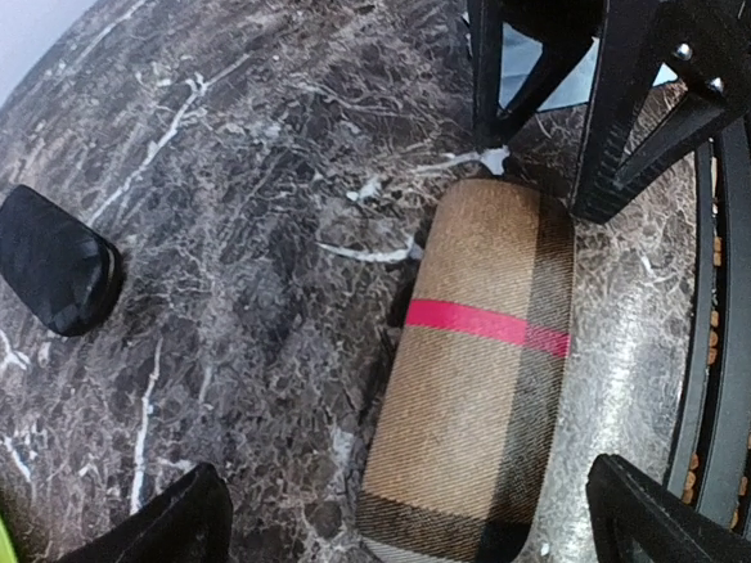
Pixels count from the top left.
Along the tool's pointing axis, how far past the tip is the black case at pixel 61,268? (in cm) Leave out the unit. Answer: 10.7
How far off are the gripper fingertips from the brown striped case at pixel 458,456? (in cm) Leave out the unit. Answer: 3.9
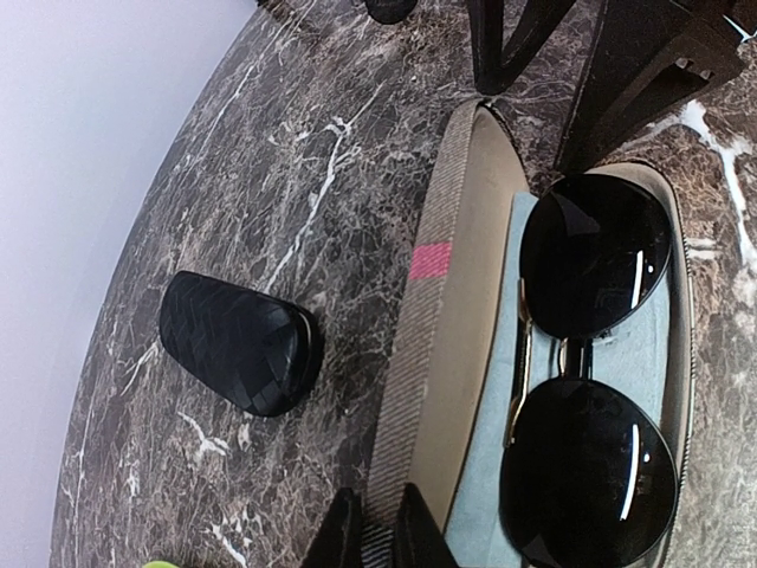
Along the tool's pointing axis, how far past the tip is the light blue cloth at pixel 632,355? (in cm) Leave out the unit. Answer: 3.2
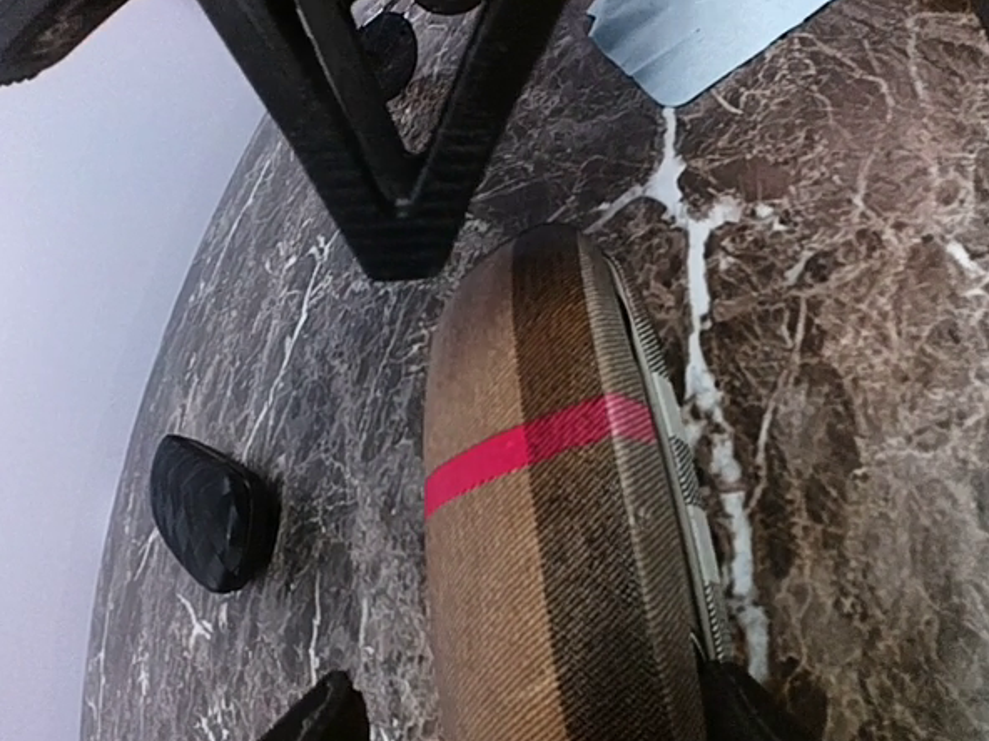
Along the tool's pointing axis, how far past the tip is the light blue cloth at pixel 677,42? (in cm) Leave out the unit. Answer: 16.3
